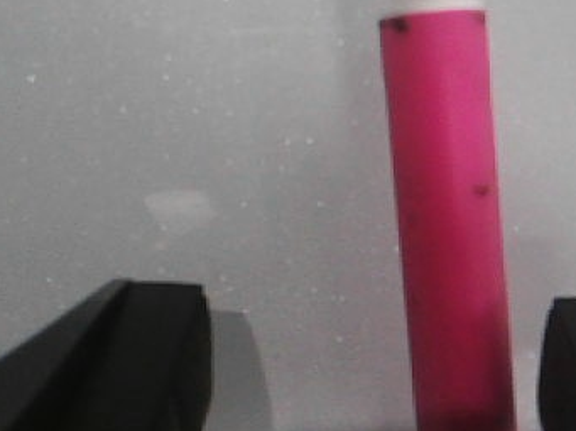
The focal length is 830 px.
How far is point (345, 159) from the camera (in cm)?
12.8
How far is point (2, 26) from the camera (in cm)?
12.5
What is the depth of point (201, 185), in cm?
12.8
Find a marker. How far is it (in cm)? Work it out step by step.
Pixel: (436, 51)
Edge pixels: (405, 294), (506, 286)
Size in the image = √((506 - 405)² + (294 - 286)²) = 101 px
Real size ≈ 1.4 cm
Distance from the camera = focal length · real size / size in the image = 830 · 1.4 / 101 = 11.5 cm
